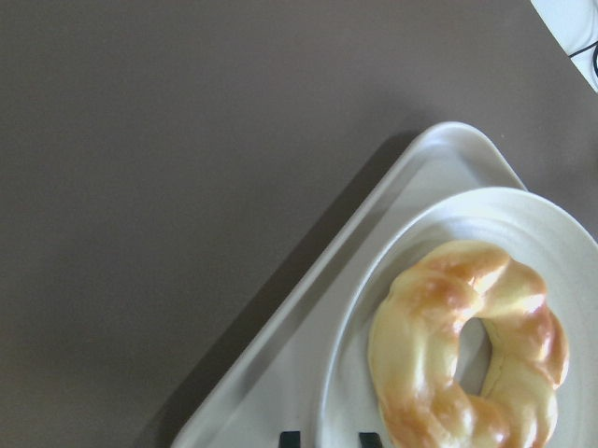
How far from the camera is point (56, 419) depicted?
14.1 centimetres

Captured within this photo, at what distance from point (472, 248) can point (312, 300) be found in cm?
7.7

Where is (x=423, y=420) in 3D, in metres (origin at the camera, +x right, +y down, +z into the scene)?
(0.047, 0.074, 0.165)

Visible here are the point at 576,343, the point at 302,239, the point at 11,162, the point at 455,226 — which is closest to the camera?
the point at 11,162

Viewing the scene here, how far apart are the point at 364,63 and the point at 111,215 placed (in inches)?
5.47

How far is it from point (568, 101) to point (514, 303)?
179 millimetres

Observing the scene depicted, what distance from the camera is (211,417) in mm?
165

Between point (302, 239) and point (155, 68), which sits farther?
point (302, 239)

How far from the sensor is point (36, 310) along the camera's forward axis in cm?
14.1

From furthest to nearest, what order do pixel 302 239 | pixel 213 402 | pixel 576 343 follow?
pixel 576 343 > pixel 302 239 > pixel 213 402

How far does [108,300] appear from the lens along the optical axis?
151mm

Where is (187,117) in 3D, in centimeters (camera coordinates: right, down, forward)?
(-4.4, -4.3, 17.1)

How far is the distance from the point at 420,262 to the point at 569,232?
0.120m

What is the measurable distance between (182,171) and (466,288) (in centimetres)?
12.5

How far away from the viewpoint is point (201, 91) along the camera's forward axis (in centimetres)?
17.4

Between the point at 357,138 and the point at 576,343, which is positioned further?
the point at 576,343

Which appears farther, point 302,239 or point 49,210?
point 302,239

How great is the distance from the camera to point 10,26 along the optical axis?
0.145m

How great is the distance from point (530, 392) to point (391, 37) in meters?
0.187

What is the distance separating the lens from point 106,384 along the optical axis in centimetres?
14.8

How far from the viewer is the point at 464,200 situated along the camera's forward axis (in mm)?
225

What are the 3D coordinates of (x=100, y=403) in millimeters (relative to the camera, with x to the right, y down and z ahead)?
(-67, 60, 147)

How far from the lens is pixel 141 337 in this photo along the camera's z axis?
15.4cm
